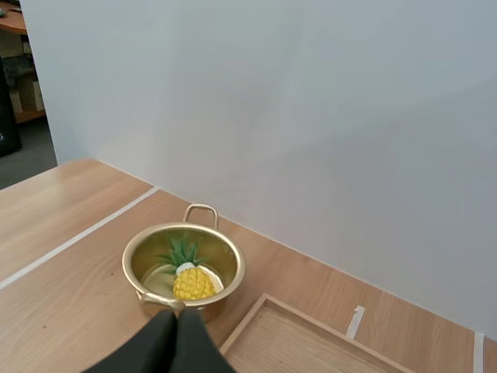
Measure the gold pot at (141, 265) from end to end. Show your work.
Physical size ≈ 15.7 cm
Edge pixels: (162, 224), (212, 316)
Apparent size = √((212 - 162)² + (316 - 224)²) = 105 px
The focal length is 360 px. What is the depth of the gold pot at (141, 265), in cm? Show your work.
Depth = focal length · physical size / apparent size = 360 · 15.7 / 105 = 53.8 cm
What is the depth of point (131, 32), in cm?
60.2
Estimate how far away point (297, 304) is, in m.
0.542
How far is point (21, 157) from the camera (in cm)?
212.1
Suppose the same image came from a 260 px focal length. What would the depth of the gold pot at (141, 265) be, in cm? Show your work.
Depth = focal length · physical size / apparent size = 260 · 15.7 / 105 = 38.9 cm
